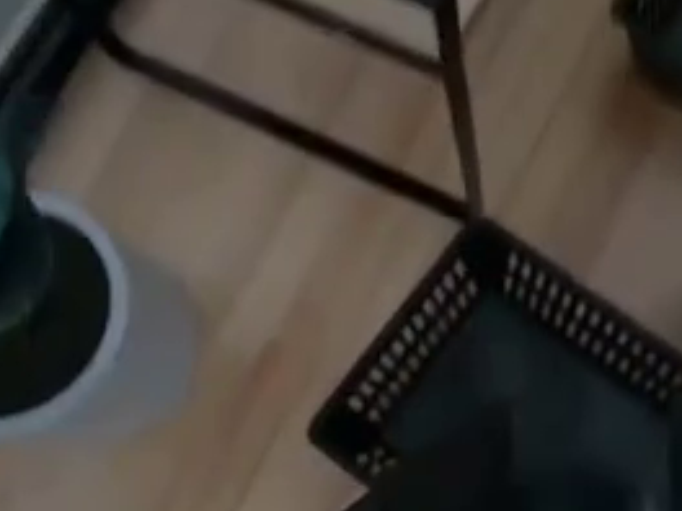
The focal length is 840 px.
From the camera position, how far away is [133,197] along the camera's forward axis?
420 mm

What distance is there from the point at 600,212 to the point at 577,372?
0.08 m

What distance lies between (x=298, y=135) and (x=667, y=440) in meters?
0.22

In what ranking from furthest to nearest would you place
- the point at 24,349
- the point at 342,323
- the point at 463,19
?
1. the point at 342,323
2. the point at 24,349
3. the point at 463,19

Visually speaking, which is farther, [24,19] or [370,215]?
[24,19]

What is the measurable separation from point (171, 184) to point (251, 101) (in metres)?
0.05

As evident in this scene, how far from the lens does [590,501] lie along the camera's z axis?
337 mm

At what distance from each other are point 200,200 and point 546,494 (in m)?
0.21

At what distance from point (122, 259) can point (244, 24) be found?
0.503 ft

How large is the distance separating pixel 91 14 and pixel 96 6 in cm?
1.3

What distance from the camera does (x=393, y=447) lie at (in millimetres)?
361

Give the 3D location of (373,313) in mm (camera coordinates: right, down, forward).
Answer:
(16, 26, 381)

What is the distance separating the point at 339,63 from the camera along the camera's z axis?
41.8 cm

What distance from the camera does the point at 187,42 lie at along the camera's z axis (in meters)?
0.44

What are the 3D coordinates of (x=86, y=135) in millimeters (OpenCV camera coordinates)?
(-116, -56, 434)

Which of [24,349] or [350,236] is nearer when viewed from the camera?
[24,349]

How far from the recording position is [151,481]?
382 mm

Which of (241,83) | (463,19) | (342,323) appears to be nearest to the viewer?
(463,19)

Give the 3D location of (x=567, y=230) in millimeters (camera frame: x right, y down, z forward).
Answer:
(103, -12, 372)

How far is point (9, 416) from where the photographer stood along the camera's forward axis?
324 mm

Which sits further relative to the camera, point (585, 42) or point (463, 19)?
point (585, 42)

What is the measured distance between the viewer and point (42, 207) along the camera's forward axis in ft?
1.13

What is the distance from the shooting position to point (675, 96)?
37.8 centimetres
